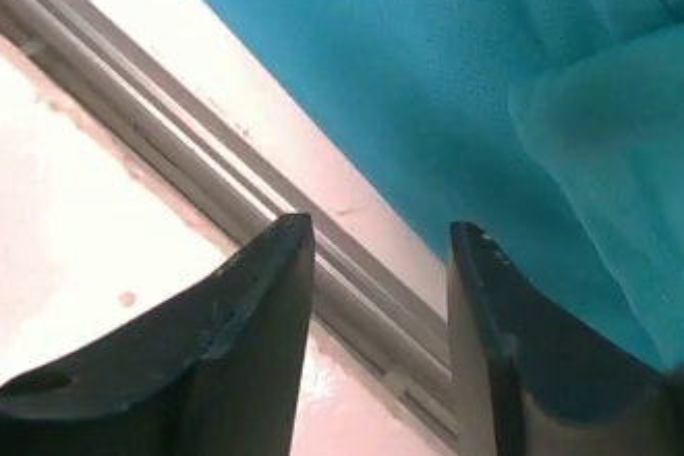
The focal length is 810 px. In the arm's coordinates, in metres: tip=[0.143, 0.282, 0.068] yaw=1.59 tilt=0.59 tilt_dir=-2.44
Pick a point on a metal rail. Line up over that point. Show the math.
Metal rail: at (61, 36)
Going straight down, the gripper lands at: (475, 128)
Gap right in the picture ≈ -0.128 m
Gap up in the picture ≈ 0.006 m
Picture right, in the arm's axes = (cos(yaw), sin(yaw)) = (cos(1.59), sin(1.59)) = (-0.019, 1.000)
Picture up, in the arm's axes = (-sin(yaw), cos(yaw)) = (-1.000, -0.019)
Move = gap right × picture right + gap up × picture up = -0.128 × (-0.019, 1.000) + 0.006 × (-1.000, -0.019) = (-0.004, -0.128) m
Goal = tip + move = (0.143, 0.282) + (-0.004, -0.128) = (0.139, 0.154) m
Distance to move = √((-0.004)² + (-0.128)²) = 0.128 m
Lined up already (within 0.02 m)? 0.128 ≥ 0.02, so no
